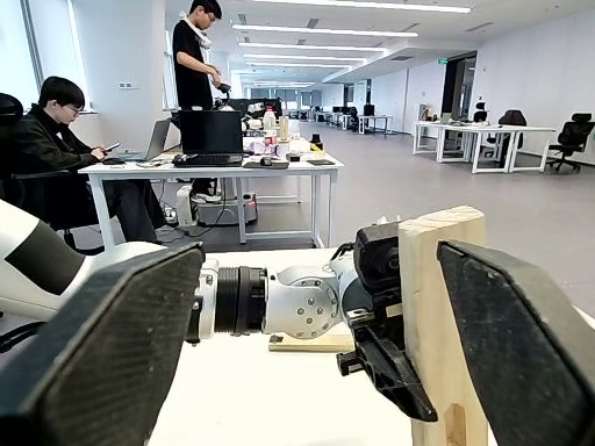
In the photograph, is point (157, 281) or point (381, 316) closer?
point (157, 281)

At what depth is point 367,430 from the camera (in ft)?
1.174

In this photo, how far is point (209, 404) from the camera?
1.311ft

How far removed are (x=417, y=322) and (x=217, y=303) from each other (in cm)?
16.9

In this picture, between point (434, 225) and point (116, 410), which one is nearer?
point (116, 410)

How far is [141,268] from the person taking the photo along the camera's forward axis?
7.4 cm

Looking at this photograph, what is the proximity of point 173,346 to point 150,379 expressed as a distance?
0.037ft

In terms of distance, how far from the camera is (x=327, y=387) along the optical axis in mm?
416

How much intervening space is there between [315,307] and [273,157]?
5.791ft

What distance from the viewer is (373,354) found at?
210mm

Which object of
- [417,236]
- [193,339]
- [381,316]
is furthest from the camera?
[193,339]

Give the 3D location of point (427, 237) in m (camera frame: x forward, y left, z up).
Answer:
(0.171, -0.064, -0.007)

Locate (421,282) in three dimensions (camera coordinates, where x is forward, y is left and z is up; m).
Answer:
(0.172, -0.062, -0.030)

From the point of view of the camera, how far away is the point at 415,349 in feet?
0.584

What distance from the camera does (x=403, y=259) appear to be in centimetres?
17.8

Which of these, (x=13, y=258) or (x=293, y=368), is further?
(x=293, y=368)

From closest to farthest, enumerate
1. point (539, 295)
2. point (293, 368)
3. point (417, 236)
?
point (539, 295) → point (417, 236) → point (293, 368)

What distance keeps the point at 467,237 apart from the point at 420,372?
75 mm

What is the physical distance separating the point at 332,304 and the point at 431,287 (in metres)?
0.137

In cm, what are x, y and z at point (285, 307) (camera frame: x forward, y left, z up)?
(29.4, 1.0, -7.1)

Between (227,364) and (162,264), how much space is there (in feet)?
1.394

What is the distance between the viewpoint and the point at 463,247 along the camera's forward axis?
87 millimetres

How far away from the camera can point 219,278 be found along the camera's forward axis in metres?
0.292
